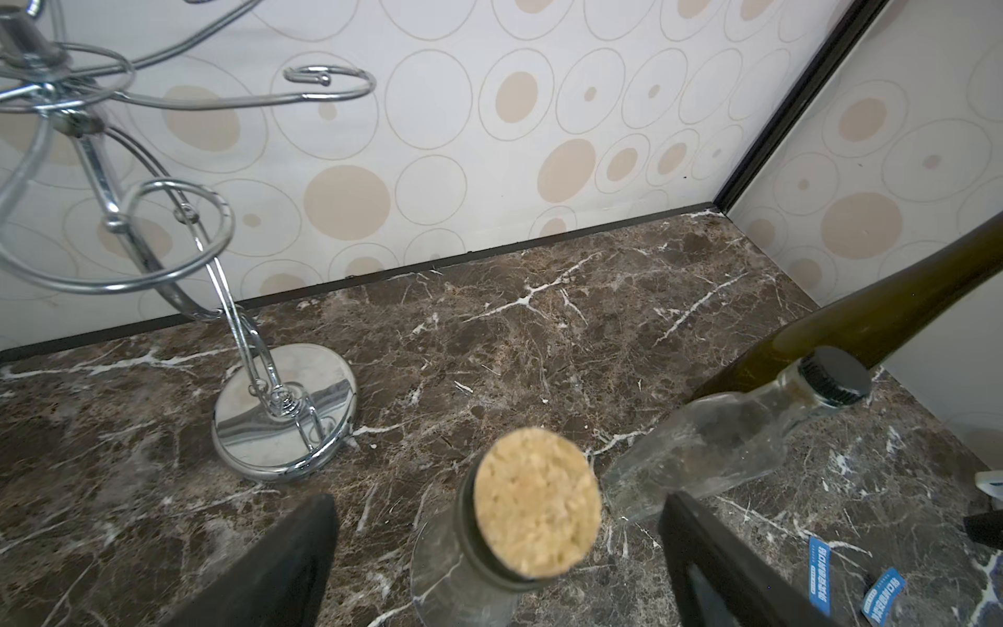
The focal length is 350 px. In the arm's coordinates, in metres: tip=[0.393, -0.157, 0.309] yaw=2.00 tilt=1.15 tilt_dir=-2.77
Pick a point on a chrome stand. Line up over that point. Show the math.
Chrome stand: pixel (280, 423)
Spot straight below the gripper: (457, 583)
Gap right in the picture ≈ -0.194 m
Gap up in the picture ≈ 0.125 m
Picture right, in the arm's axes = (cos(yaw), sin(yaw)) = (cos(2.00), sin(2.00)) = (-0.416, 0.909)
Picture up, in the arm's axes = (-sin(yaw), cos(yaw)) = (-0.909, -0.416)
Move = gap right × picture right + gap up × picture up = -0.194 × (-0.416, 0.909) + 0.125 × (-0.909, -0.416) = (-0.033, -0.228) m
Target = tip + move = (0.393, -0.157) + (-0.033, -0.228) = (0.360, -0.385) m
Distance to move = √((-0.033)² + (-0.228)²) = 0.230 m
Lined up before moving (within 0.02 m)? 0.230 ≥ 0.02, so no
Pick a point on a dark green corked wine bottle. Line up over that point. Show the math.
Dark green corked wine bottle: pixel (872, 321)
Spot straight below the gripper: (457, 583)
Gap right in the picture ≈ 0.311 m
Gap up in the picture ≈ 0.148 m
Picture right, in the arm's axes = (cos(yaw), sin(yaw)) = (cos(2.00), sin(2.00)) = (-0.416, 0.909)
Picture up, in the arm's axes = (-sin(yaw), cos(yaw)) = (-0.909, -0.416)
Move = gap right × picture right + gap up × picture up = 0.311 × (-0.416, 0.909) + 0.148 × (-0.909, -0.416) = (-0.264, 0.221) m
Target = tip + move = (0.393, -0.157) + (-0.264, 0.221) = (0.129, 0.064) m
Distance to move = √((-0.264)² + 0.221²) = 0.344 m
Lined up before moving (within 0.02 m)? 0.344 ≥ 0.02, so no
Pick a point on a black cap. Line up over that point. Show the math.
Black cap: pixel (830, 369)
Spot straight below the gripper: (457, 583)
Gap right in the picture ≈ 0.175 m
Gap up in the picture ≈ 0.070 m
Picture right, in the arm's axes = (cos(yaw), sin(yaw)) = (cos(2.00), sin(2.00)) = (-0.416, 0.909)
Picture up, in the arm's axes = (-sin(yaw), cos(yaw)) = (-0.909, -0.416)
Move = gap right × picture right + gap up × picture up = 0.175 × (-0.416, 0.909) + 0.070 × (-0.909, -0.416) = (-0.136, 0.130) m
Target = tip + move = (0.393, -0.157) + (-0.136, 0.130) = (0.257, -0.027) m
Distance to move = √((-0.136)² + 0.130²) = 0.188 m
Lined up before moving (within 0.02 m)? 0.188 ≥ 0.02, so no
